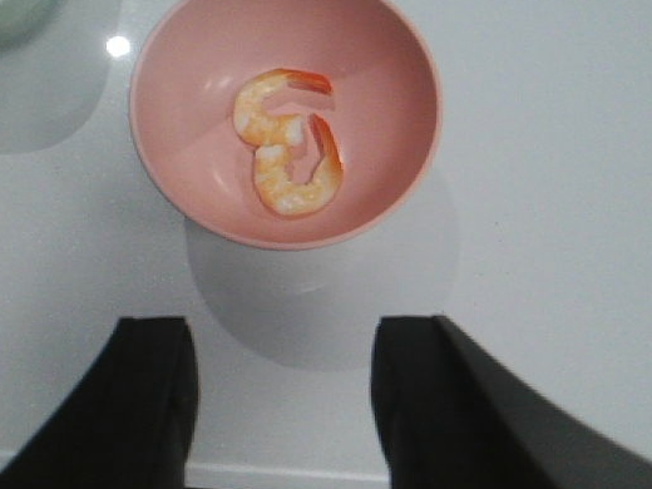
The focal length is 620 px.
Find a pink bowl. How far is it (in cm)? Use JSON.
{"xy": [257, 20], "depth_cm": 30.4}
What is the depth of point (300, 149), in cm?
31.1
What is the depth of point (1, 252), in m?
0.305
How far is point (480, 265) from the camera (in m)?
0.310
